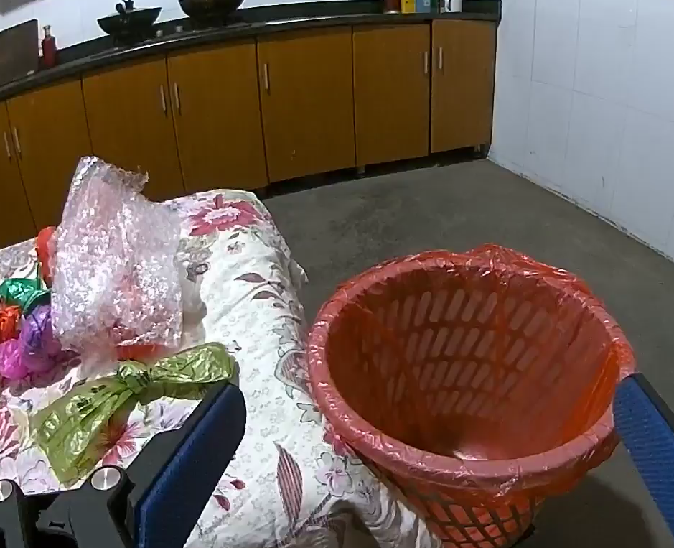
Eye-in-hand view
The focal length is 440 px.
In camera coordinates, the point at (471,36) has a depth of 183.1cm.
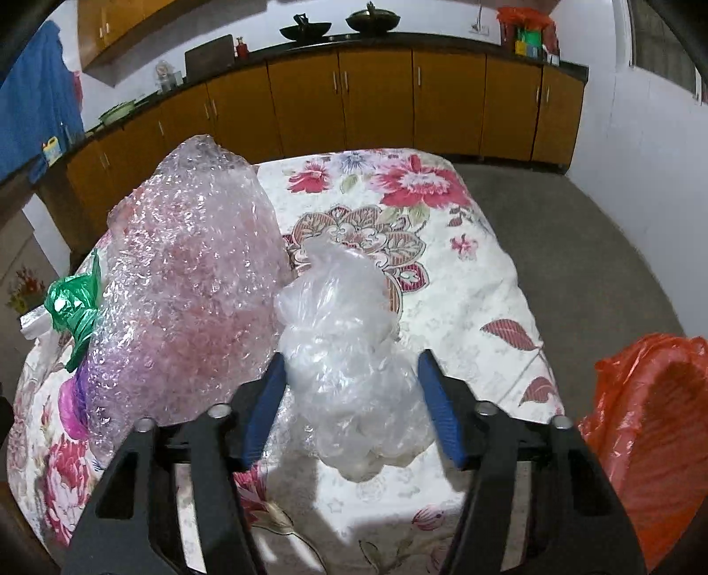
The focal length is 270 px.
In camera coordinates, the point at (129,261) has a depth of 9.8cm.
